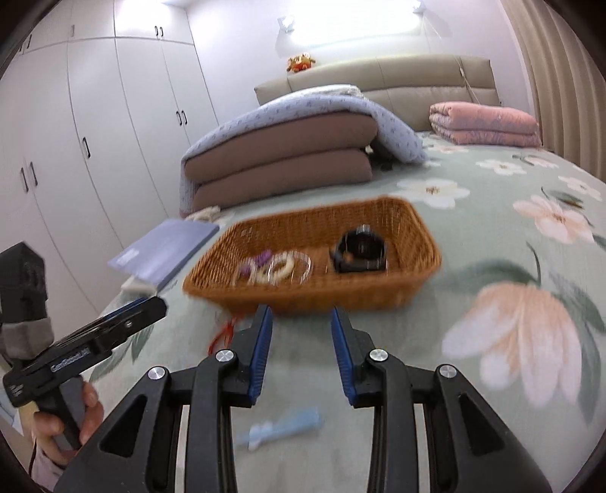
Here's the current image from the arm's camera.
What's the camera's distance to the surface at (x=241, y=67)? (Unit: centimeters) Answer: 152.2 cm
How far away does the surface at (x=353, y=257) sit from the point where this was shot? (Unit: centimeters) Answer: 28.2 cm
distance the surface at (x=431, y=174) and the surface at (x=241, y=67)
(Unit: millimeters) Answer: 1933 mm
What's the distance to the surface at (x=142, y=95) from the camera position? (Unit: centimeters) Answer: 103.4 cm
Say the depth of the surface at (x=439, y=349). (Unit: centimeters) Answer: 17.2 cm
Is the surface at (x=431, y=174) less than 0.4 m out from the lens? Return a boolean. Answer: False
